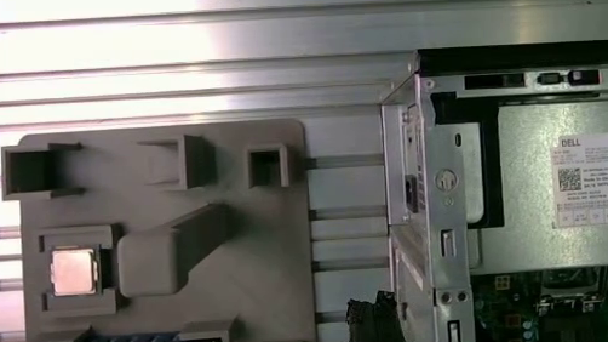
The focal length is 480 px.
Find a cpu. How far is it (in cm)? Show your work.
Position in the image: (73, 271)
Edge pixels: (73, 249), (76, 295)
Size in the image = √((76 - 73)² + (295 - 249)²) = 46 px
Actual size ≈ 3.4 cm
Distance from the camera = focal length × actual size / size in the image = 480 × 3.4 / 46 = 35.5 cm
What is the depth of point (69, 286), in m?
0.35
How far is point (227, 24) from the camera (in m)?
0.38
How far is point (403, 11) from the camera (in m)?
0.38
